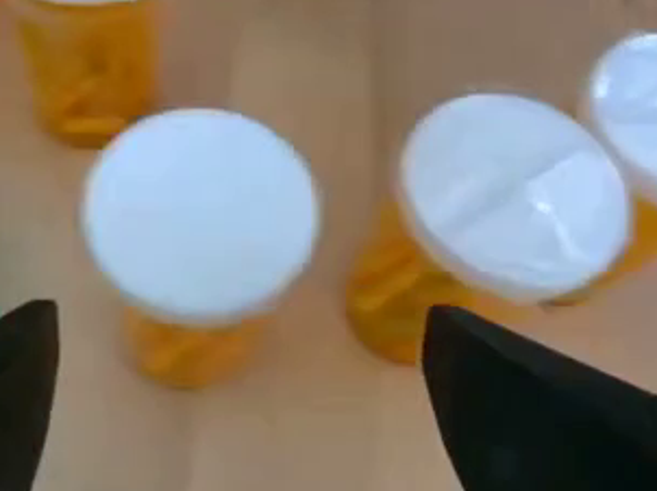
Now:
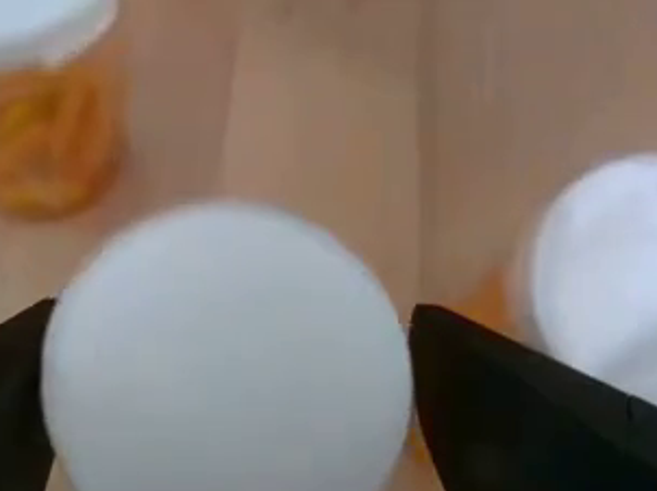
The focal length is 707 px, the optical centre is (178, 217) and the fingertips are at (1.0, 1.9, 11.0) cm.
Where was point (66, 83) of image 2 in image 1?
[134, 19]
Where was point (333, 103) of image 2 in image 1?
[307, 72]
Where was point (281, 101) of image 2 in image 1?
[269, 70]
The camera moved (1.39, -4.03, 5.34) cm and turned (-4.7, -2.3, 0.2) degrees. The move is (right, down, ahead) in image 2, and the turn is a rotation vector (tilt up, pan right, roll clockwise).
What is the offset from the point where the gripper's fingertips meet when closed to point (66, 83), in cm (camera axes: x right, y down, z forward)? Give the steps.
Same point in image 1: (134, 19)
Lens distortion: small
Without the rotation = (134, 19) rotated by (4.7, 2.3, -0.2) degrees = (161, -45)
Shift in y = -45 - 83 = -128 px
Pixels from centre = -45 - 217 = -262 px
Depth = (focal length * move down - pixels from centre * move ahead) / shift = (707 * (-4.03) - (-262) * 5.34) / (-128) = (-2849.21 - (-1399.08)) / (-128) = -1450.13 / (-128) = 11.3 cm
Right of the camera = (x - centre x) * depth / focal length = (66 - 178) * 11.3 / 707 = -1.8 cm
Down from the camera = (y - centre y) * depth / focal length = (83 - 217) * 11.3 / 707 = -2.1 cm
From the fingertips = (right, down, depth) - fingertips = (-1.8, -2.1, 11.3) - (1.0, 1.9, 11.0) = (-2.8, -4.0, 0.3) cm
Would the fingertips close on that exact spot? no
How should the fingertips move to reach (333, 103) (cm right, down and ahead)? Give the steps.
Same point in image 1: (307, 72)
Lens distortion: small
Without the rotation = (307, 72) rotated by (4.7, 2.3, -0.2) degrees = (339, 8)
Shift in y = 8 - 103 = -95 px
Pixels from centre = 8 - 217 = -209 px
Depth = (focal length * move down - pixels from centre * move ahead) / shift = (707 * (-4.03) - (-209) * 5.34) / (-95) = (-2849.21 - (-1116.06)) / (-95) = -1733.15 / (-95) = 18.2 cm
Right of the camera = (x - centre x) * depth / focal length = (333 - 178) * 18.2 / 707 = 4.0 cm
Down from the camera = (y - centre y) * depth / focal length = (103 - 217) * 18.2 / 707 = -2.9 cm
From the fingertips = (right, down, depth) - fingertips = (4.0, -2.9, 18.2) - (1.0, 1.9, 11.0) = (3.0, -4.8, 7.2) cm
Would the fingertips close on that exact spot? no
